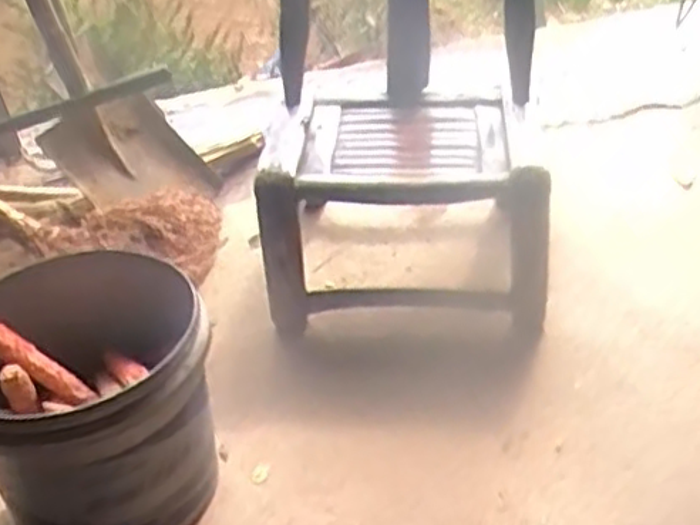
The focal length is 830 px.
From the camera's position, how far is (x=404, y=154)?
1282mm

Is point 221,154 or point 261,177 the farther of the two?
point 221,154

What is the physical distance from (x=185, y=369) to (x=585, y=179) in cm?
86.2

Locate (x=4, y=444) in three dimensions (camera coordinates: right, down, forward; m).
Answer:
(-0.322, 0.169, 0.832)

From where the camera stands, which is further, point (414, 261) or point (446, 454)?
point (414, 261)

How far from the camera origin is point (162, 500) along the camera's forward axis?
962mm

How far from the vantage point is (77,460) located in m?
0.844

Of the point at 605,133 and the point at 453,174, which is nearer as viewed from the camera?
the point at 453,174

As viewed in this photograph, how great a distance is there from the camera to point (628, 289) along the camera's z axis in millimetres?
1273

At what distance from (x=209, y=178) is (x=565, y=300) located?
76.3cm

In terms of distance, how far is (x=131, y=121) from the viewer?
57.20 inches

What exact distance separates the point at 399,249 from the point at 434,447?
1.198 ft

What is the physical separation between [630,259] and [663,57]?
682 mm

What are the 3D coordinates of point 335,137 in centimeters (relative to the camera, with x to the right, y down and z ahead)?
(-2.3, -19.4, 128.1)

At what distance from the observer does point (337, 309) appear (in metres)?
1.287

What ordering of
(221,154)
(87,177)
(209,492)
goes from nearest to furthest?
(209,492) < (87,177) < (221,154)

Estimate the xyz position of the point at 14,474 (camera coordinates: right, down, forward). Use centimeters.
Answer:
(-32.7, 20.6, 87.1)

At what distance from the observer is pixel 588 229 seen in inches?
54.85

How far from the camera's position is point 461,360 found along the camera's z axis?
4.051ft

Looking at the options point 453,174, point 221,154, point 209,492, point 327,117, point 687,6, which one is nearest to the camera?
point 209,492

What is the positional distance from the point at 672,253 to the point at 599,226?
0.129 metres

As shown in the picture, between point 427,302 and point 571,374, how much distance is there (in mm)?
255

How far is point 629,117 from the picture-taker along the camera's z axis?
1662 millimetres
